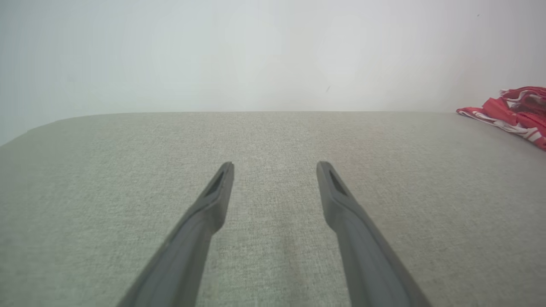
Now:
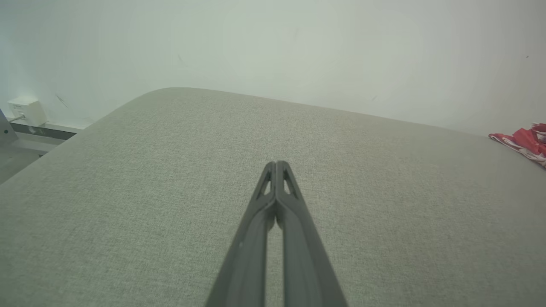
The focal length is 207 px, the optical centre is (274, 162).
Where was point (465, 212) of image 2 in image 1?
[484, 248]
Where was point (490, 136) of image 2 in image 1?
[459, 112]
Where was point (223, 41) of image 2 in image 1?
[125, 47]
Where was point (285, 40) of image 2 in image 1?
[206, 35]
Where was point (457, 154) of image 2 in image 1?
[439, 146]
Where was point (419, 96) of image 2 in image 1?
[375, 79]
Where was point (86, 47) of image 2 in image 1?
out of view
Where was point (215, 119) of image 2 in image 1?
[96, 167]
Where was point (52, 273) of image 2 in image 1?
out of view
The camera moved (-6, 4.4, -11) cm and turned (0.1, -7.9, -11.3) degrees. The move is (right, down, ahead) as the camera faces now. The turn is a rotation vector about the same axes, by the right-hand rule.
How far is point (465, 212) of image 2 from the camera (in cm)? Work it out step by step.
Same point in image 1: (484, 248)
Lens distortion: too large to triangulate
Estimated depth ≈ 24.8 cm
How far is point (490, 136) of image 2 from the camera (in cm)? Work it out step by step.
Same point in image 1: (459, 112)
Lens distortion: too large to triangulate
Estimated depth ≈ 51.1 cm
